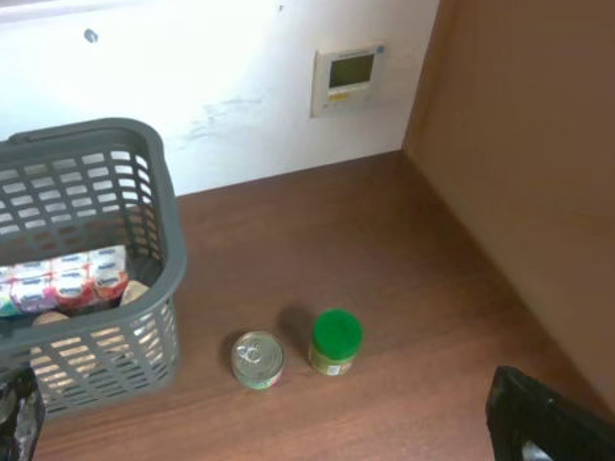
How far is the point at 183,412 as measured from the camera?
1.878ft

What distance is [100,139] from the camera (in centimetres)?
52.7

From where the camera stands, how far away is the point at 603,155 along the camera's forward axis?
21.89 inches

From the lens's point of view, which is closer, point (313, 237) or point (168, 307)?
point (168, 307)

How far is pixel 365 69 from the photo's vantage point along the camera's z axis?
30.27 inches

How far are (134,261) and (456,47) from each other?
648mm

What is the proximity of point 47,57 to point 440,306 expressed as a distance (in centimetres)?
70.0

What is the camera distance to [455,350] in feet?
2.206

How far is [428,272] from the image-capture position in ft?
2.504

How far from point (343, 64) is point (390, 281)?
37.8 cm

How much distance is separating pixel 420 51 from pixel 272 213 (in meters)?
0.397

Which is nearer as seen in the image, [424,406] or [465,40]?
[424,406]

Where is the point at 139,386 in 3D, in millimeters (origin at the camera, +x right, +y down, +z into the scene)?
(-220, 205, 544)

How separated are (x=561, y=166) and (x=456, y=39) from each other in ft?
0.931

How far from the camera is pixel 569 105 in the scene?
1.913ft

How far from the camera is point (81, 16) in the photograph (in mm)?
545

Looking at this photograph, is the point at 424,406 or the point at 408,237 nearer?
the point at 424,406

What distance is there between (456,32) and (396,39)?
96mm

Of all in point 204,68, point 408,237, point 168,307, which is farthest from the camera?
point 408,237

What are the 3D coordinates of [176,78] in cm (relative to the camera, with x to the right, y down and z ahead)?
(-20.5, -23.8, 65.7)

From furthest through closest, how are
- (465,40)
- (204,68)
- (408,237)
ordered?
(408,237)
(465,40)
(204,68)

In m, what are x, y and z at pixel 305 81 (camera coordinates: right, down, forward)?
(-0.005, -0.259, 0.749)

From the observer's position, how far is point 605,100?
0.538 metres
